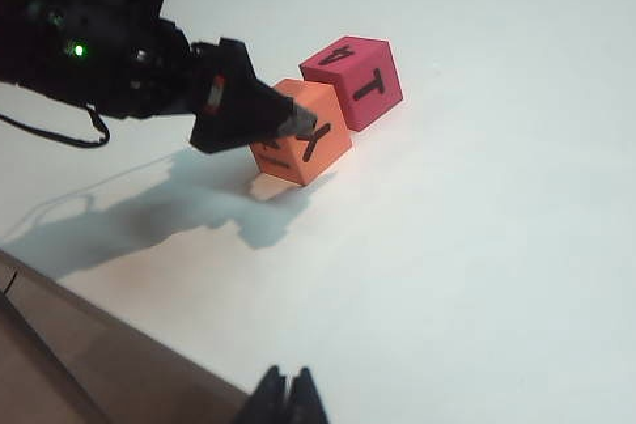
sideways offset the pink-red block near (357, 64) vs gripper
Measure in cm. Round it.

Right by 1 cm.

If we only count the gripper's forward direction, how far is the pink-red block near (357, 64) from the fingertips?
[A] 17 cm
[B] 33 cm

[B] 33 cm

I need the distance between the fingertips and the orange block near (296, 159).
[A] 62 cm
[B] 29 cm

[B] 29 cm

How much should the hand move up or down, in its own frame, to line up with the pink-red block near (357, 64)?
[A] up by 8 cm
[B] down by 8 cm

[B] down by 8 cm

